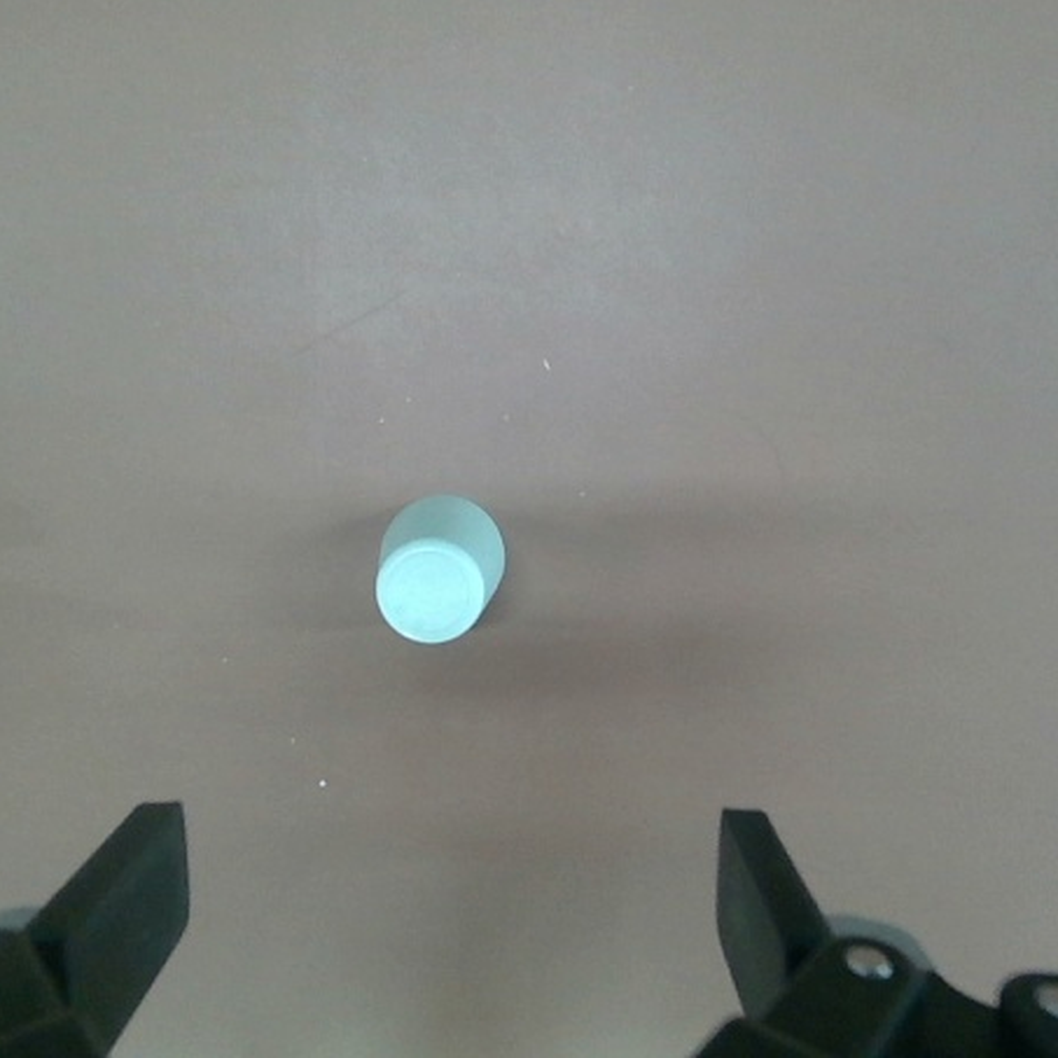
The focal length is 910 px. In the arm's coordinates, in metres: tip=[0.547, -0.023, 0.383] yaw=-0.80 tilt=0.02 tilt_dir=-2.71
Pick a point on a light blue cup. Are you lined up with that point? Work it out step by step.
Light blue cup: pixel (440, 573)
Going straight down, the gripper lands at: (502, 513)
Gap right in the image ≈ -0.030 m
Gap up in the image ≈ -0.018 m
Image right, in the arm's axes = (cos(yaw), sin(yaw)) = (cos(-0.80), sin(-0.80)) = (0.697, -0.717)
Image up, in the arm's axes = (-sin(yaw), cos(yaw)) = (0.717, 0.697)
Move = gap right × image right + gap up × image up = -0.030 × (0.697, -0.717) + (-0.018) × (0.717, 0.697) = (-0.034, 0.009) m
New position = tip + move = (0.547, -0.023) + (-0.034, 0.009) = (0.513, -0.014) m
Length of the move = √((-0.034)² + 0.009²) = 0.035 m
Lined up (within 0.02 m)? 0.035 ≥ 0.02, so no
